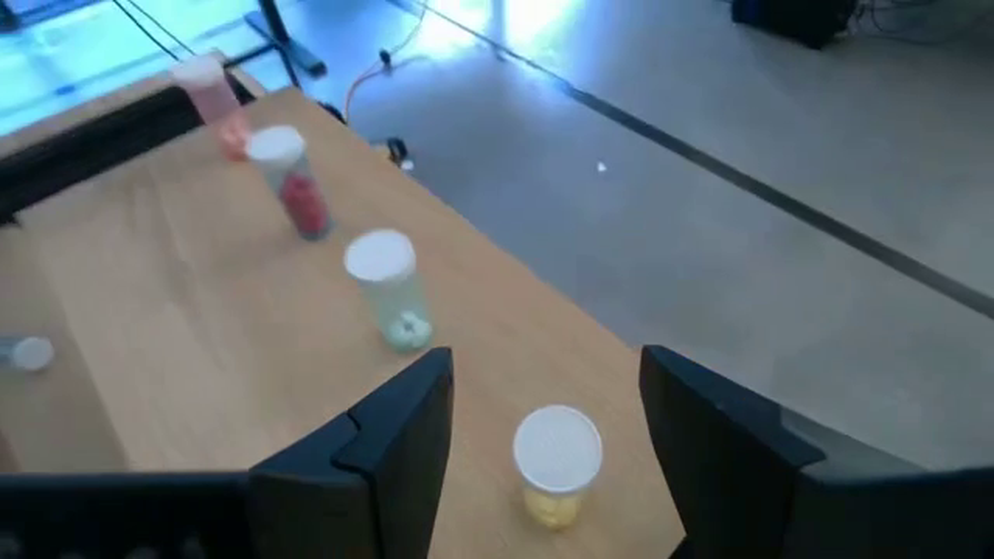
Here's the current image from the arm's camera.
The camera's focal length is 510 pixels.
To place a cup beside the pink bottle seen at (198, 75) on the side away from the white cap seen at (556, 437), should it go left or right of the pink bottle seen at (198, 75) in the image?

left

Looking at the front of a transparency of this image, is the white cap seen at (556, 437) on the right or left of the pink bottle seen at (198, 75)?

right

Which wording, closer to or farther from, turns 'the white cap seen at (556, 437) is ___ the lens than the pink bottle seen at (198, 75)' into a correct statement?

closer to

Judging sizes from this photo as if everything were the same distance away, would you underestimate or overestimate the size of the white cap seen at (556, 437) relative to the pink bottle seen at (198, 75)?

overestimate

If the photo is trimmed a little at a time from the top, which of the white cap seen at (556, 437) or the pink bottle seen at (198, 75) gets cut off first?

the pink bottle

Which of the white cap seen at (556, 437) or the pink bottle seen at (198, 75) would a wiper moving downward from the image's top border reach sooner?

the pink bottle

